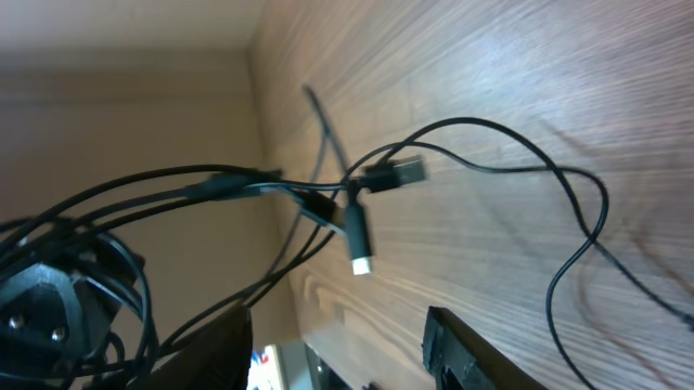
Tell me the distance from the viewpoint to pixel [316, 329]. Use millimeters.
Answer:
around 827 mm
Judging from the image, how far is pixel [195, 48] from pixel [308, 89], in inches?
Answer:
around 16.3 in
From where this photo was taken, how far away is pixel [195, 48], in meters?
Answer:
around 0.838 m
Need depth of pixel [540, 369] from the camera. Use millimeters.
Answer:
around 291 mm
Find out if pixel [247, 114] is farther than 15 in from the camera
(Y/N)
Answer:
Y
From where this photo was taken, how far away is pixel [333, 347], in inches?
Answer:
around 29.1 in
